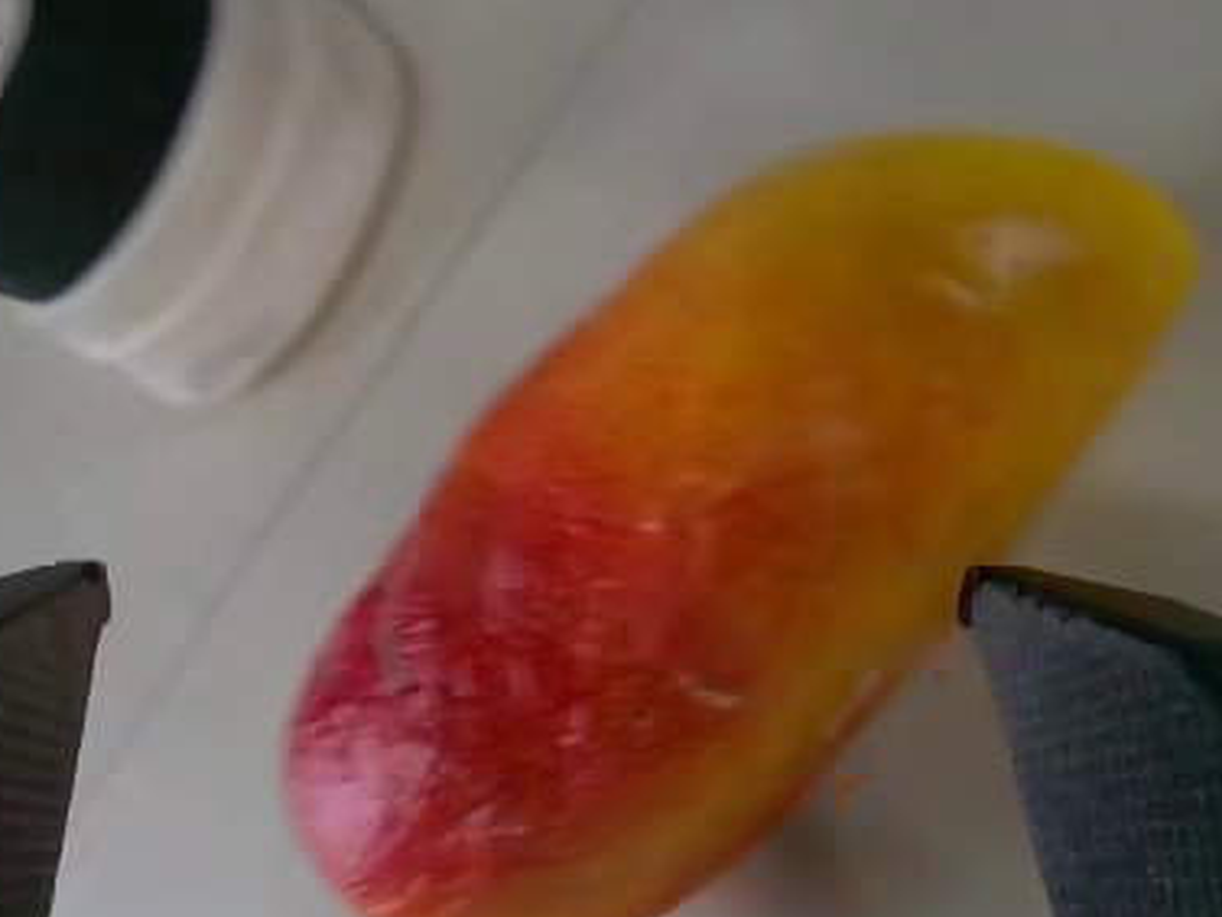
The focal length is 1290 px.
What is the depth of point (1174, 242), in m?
0.113
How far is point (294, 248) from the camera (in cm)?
23.8
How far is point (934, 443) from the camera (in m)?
0.110
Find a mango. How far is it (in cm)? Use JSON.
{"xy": [729, 531], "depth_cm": 11.4}
